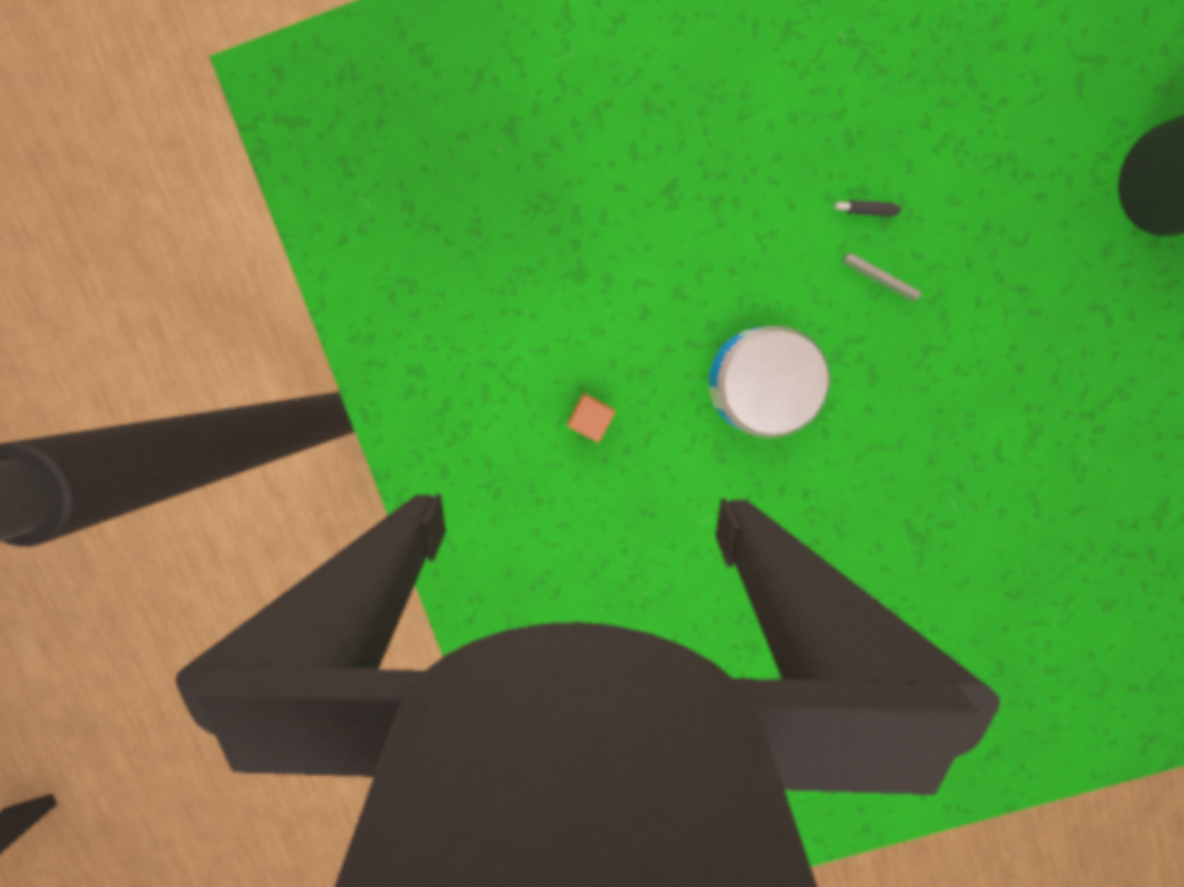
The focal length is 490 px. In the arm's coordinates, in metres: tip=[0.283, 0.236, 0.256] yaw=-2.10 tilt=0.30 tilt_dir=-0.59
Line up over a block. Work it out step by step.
Block: at (591, 417)
Spot straight below the gripper: (574, 416)
Gap right in the picture ≈ 0.012 m
Gap up in the picture ≈ -0.001 m
Picture right, in the arm's axes = (cos(yaw), sin(yaw)) = (cos(-2.10), sin(-2.10)) = (-0.505, -0.863)
Picture up, in the arm's axes = (-sin(yaw), cos(yaw)) = (0.863, -0.505)
Move = gap right × picture right + gap up × picture up = 0.012 × (-0.505, -0.863) + (-0.001) × (0.863, -0.505) = (-0.007, -0.010) m
Goal = tip + move = (0.283, 0.236) + (-0.007, -0.010) = (0.276, 0.226) m
Distance to move = √((-0.007)² + (-0.010)²) = 0.012 m
Lined up already (within 0.02 m)? 0.012 < 0.02, so yes
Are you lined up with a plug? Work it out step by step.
Plug: at (868, 208)
Spot straight below the gripper: (574, 416)
Gap right in the picture ≈ 0.223 m
Gap up in the picture ≈ 0.161 m
Picture right, in the arm's axes = (cos(yaw), sin(yaw)) = (cos(-2.10), sin(-2.10)) = (-0.505, -0.863)
Picture up, in the arm's axes = (-sin(yaw), cos(yaw)) = (0.863, -0.505)
Move = gap right × picture right + gap up × picture up = 0.223 × (-0.505, -0.863) + 0.161 × (0.863, -0.505) = (0.026, -0.274) m
Goal = tip + move = (0.283, 0.236) + (0.026, -0.274) = (0.309, -0.038) m
Distance to move = √(0.026² + (-0.274)²) = 0.275 m
Lined up (within 0.02 m)? 0.275 ≥ 0.02, so no
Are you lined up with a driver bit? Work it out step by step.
Driver bit: at (880, 276)
Spot straight below the gripper: (574, 416)
Gap right in the picture ≈ 0.238 m
Gap up in the picture ≈ 0.110 m
Picture right, in the arm's axes = (cos(yaw), sin(yaw)) = (cos(-2.10), sin(-2.10)) = (-0.505, -0.863)
Picture up, in the arm's axes = (-sin(yaw), cos(yaw)) = (0.863, -0.505)
Move = gap right × picture right + gap up × picture up = 0.238 × (-0.505, -0.863) + 0.110 × (0.863, -0.505) = (-0.025, -0.261) m
Goal = tip + move = (0.283, 0.236) + (-0.025, -0.261) = (0.258, -0.025) m
Distance to move = √((-0.025)² + (-0.261)²) = 0.262 m
Lined up (within 0.02 m)? 0.262 ≥ 0.02, so no
